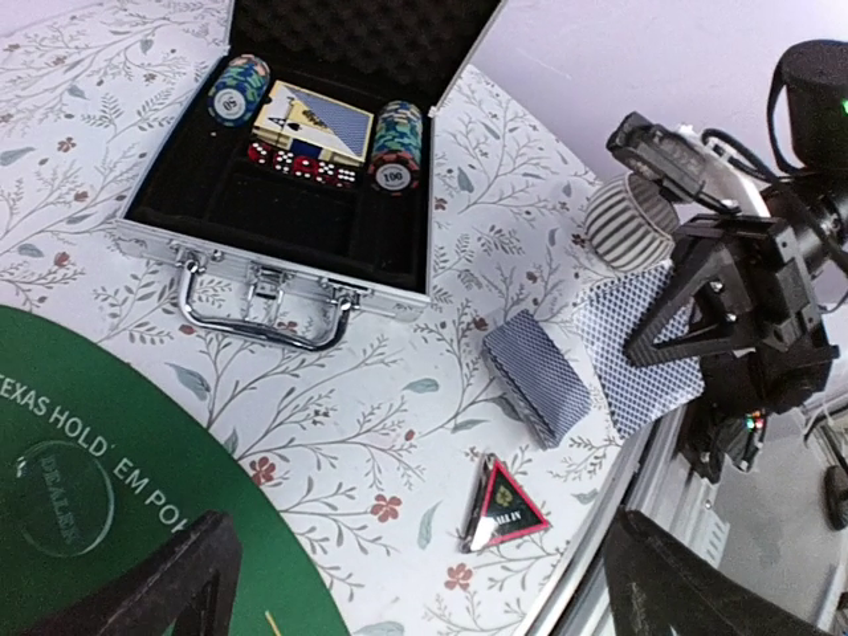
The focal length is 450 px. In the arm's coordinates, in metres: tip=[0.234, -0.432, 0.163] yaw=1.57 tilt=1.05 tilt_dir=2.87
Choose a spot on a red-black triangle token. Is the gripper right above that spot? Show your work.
Red-black triangle token: pixel (505, 516)
Going straight down, the gripper lands at: (302, 547)
Offset right in the image: about 0.122 m
Offset up in the image: about 0.022 m
Image right, in the arm's axes = (cos(yaw), sin(yaw)) = (cos(1.57), sin(1.57)) = (0.001, 1.000)
Image up, in the arm's axes = (-sin(yaw), cos(yaw)) = (-1.000, 0.001)
Move = offset right * image right + offset up * image up = 0.122 * (0.001, 1.000) + 0.022 * (-1.000, 0.001) = (-0.022, 0.122) m
Target = tip + move = (0.234, -0.432) + (-0.022, 0.122) = (0.212, -0.310) m
Length of the move = sqrt((-0.022)^2 + 0.122^2) = 0.124 m
Lined up (within 0.02 m)? 0.124 >= 0.02, so no
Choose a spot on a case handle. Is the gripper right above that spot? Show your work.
Case handle: pixel (346, 301)
Going straight down, the gripper lands at: (302, 547)
Offset right in the image: about 0.008 m
Offset up in the image: about 0.141 m
Image right, in the arm's axes = (cos(yaw), sin(yaw)) = (cos(1.57), sin(1.57)) = (0.001, 1.000)
Image up, in the arm's axes = (-sin(yaw), cos(yaw)) = (-1.000, 0.001)
Move = offset right * image right + offset up * image up = 0.008 * (0.001, 1.000) + 0.141 * (-1.000, 0.001) = (-0.141, 0.008) m
Target = tip + move = (0.234, -0.432) + (-0.141, 0.008) = (0.093, -0.424) m
Length of the move = sqrt((-0.141)^2 + 0.008^2) = 0.141 m
Lined up (within 0.02 m)? 0.141 >= 0.02, so no
